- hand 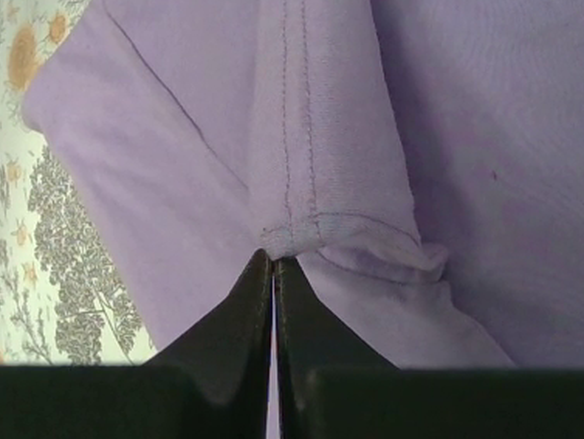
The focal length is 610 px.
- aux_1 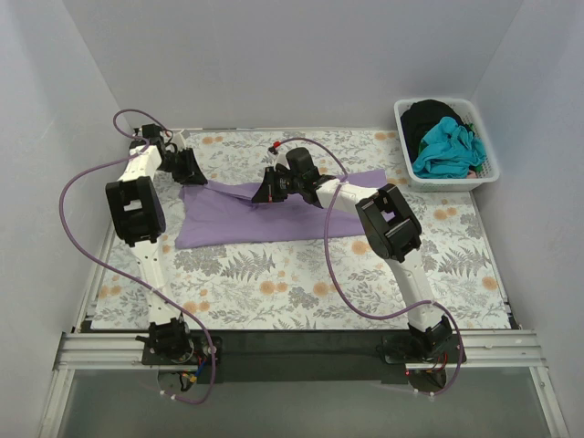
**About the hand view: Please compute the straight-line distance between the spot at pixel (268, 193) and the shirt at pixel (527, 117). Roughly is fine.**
8 cm

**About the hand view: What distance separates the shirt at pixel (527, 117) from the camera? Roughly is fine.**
16 cm

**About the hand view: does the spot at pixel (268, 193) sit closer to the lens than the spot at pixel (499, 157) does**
yes

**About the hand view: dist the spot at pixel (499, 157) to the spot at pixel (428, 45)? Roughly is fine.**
4 cm

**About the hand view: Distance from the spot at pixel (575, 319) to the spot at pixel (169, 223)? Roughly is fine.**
16 cm

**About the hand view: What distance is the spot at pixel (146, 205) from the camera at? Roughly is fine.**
27 cm

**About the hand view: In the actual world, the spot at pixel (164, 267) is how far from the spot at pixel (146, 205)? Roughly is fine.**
3 cm

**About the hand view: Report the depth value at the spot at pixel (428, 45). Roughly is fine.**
18 cm

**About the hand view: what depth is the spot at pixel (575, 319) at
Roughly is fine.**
15 cm

